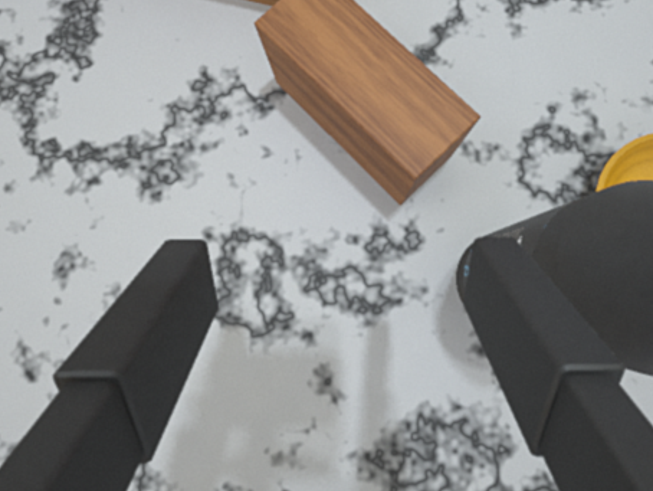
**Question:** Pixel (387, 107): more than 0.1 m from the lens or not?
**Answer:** Yes.

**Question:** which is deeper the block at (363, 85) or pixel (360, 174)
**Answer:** Pixel (360, 174).

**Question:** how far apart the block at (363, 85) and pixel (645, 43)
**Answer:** 0.188 m.

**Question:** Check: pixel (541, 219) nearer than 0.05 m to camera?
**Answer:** No.

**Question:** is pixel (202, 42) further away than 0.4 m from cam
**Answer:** No.

